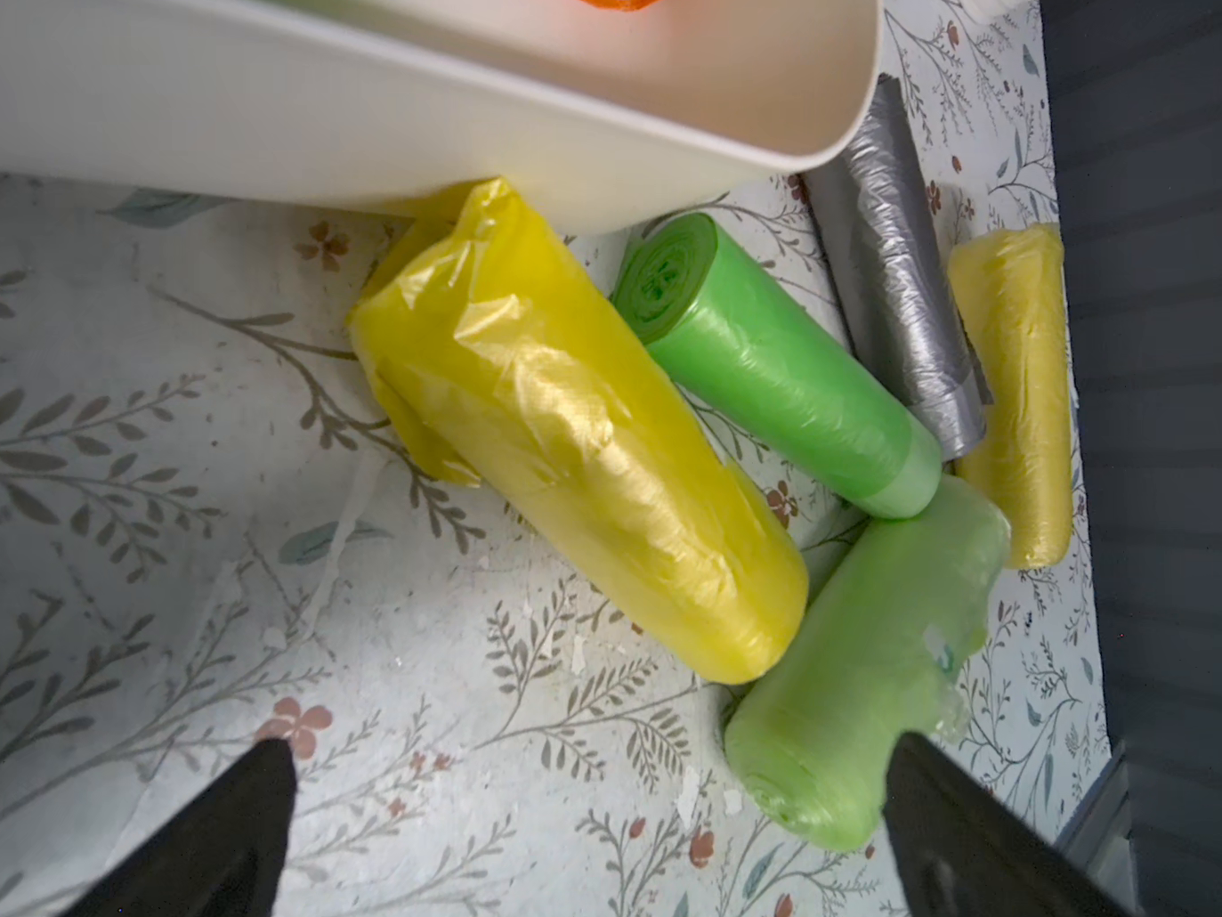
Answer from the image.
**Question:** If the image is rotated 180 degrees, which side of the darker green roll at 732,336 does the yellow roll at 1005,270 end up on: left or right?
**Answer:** Left.

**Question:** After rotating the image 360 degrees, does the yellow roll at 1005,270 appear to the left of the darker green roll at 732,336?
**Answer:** No.

